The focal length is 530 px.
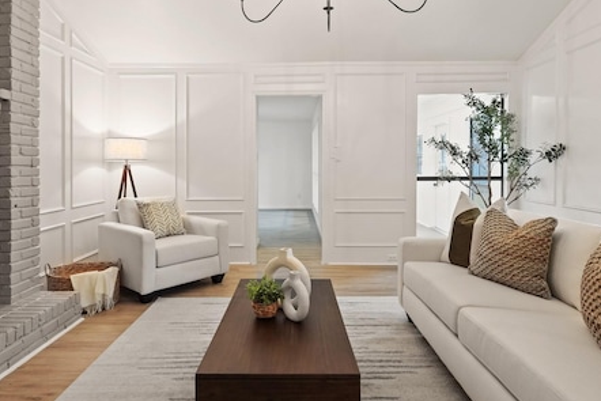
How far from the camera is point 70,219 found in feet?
15.8

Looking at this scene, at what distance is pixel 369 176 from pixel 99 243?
3054mm

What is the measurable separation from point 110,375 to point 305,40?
405 centimetres

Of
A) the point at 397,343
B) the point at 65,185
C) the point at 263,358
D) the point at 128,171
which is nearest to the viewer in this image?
the point at 263,358

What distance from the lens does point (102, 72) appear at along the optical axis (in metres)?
5.72

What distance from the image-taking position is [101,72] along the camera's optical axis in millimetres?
5683

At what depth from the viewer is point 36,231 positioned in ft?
11.6

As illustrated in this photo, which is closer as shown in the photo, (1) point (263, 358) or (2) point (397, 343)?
(1) point (263, 358)

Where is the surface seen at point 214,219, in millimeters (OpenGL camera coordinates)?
(-921, -204, -5579)

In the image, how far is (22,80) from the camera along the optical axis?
3382 millimetres

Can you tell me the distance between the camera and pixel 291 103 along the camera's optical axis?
9.98 m

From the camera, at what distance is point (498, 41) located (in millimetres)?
5725

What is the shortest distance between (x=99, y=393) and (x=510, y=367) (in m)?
1.83

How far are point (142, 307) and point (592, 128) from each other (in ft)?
13.5

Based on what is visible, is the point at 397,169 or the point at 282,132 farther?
the point at 282,132

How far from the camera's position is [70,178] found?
4823 mm

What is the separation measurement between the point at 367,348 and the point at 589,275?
4.63 feet

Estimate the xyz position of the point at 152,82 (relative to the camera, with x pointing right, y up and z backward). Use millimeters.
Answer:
(-1680, 1341, -5989)

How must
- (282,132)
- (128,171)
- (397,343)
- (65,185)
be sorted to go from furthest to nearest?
(282,132), (128,171), (65,185), (397,343)

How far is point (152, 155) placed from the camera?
6042 millimetres

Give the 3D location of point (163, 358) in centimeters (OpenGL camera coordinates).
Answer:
(-78, -90, -296)

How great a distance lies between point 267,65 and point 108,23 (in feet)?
5.79

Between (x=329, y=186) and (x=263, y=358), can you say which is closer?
(x=263, y=358)
